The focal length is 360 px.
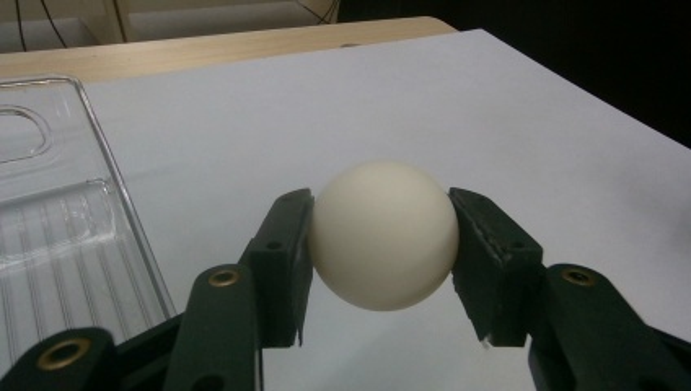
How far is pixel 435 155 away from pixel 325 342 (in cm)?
19.9

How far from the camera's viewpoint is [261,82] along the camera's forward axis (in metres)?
0.34

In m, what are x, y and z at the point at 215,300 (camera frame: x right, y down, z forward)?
(-0.023, 0.019, 0.064)

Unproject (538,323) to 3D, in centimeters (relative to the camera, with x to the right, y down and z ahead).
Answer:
(3.5, 2.3, 6.4)

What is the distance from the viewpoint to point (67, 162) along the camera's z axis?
0.23 m

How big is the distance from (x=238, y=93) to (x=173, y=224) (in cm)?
15.2

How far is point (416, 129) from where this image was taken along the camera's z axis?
0.34 metres

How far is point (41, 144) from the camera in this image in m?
0.24

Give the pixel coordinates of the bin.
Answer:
(56, 220)

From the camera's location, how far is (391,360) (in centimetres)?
19.0

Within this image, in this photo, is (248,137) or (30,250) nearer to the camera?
(30,250)

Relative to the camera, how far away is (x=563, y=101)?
457mm

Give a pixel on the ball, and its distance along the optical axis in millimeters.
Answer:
(383, 235), 70 millimeters

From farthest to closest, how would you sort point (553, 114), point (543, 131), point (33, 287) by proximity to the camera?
point (553, 114) > point (543, 131) > point (33, 287)

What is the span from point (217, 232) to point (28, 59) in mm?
277

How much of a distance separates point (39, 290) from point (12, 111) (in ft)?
0.46

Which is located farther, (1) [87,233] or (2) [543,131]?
(2) [543,131]

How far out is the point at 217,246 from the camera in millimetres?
214

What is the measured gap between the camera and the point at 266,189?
0.828 feet
